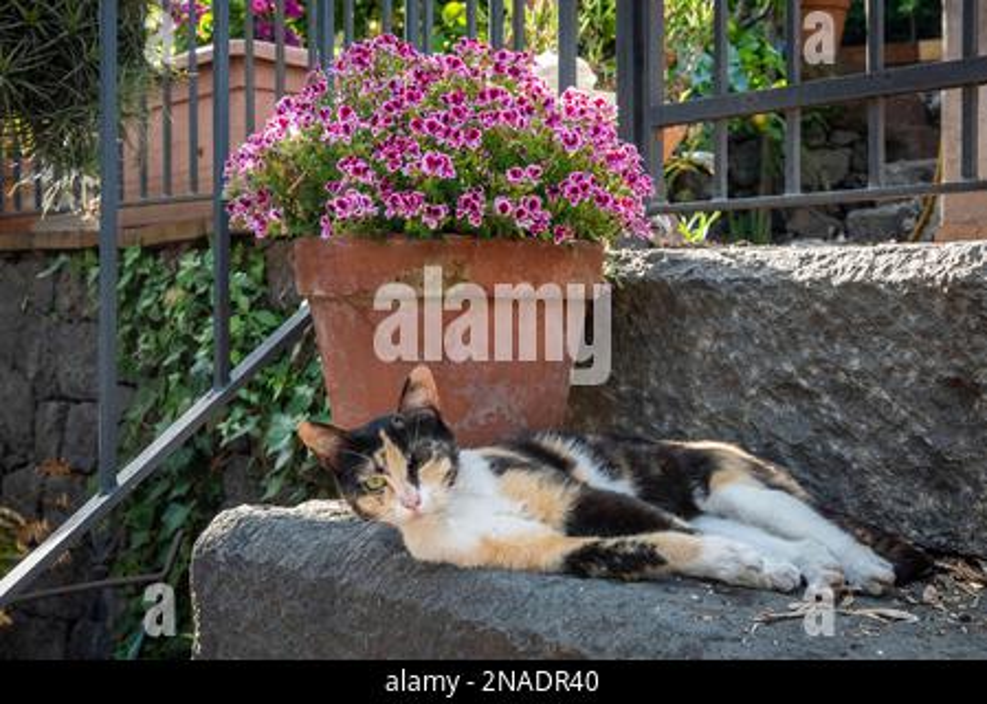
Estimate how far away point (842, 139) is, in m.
7.555
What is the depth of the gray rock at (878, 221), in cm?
612.5
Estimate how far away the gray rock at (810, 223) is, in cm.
691.0
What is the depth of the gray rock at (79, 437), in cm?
456.2
